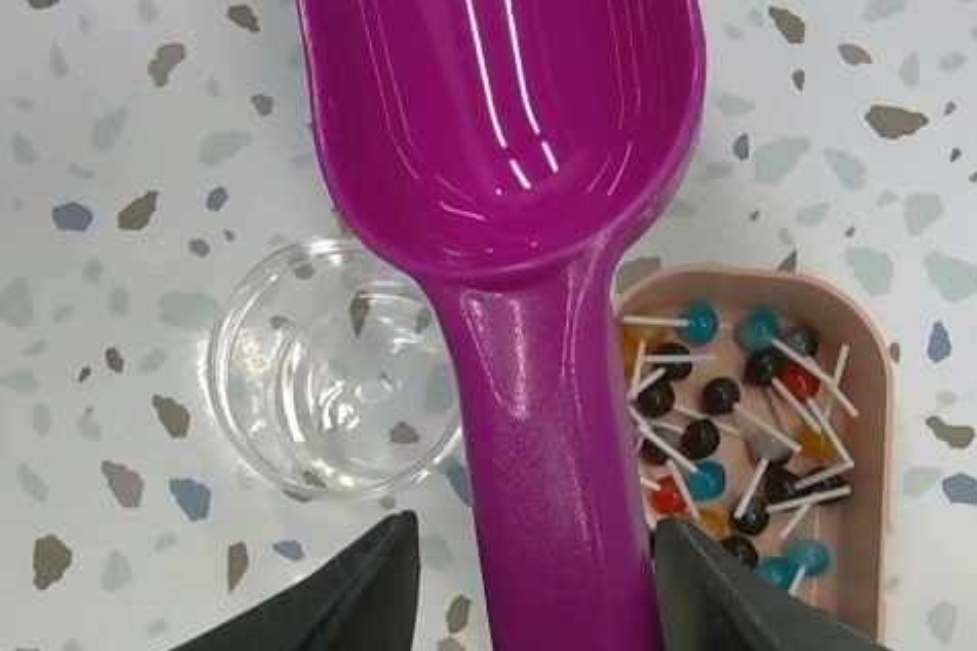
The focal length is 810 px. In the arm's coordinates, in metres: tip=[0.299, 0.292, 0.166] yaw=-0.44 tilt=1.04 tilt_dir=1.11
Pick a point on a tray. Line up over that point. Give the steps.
Tray: pixel (850, 526)
Where the gripper would land: (534, 535)
Gap right in the image ≈ 0.113 m
Gap up in the image ≈ 0.008 m
Image right, in the arm's axes = (cos(yaw), sin(yaw)) = (cos(-0.44), sin(-0.44)) = (0.905, -0.426)
Image up, in the arm's axes = (-sin(yaw), cos(yaw)) = (0.426, 0.905)
Move = gap right * image right + gap up * image up = 0.113 * (0.905, -0.426) + 0.008 * (0.426, 0.905) = (0.106, -0.041) m
Goal = tip + move = (0.299, 0.292) + (0.106, -0.041) = (0.405, 0.251) m
Distance to move = sqrt(0.106^2 + (-0.041)^2) = 0.114 m
Lined up already (within 0.02 m)? 0.114 >= 0.02, so no
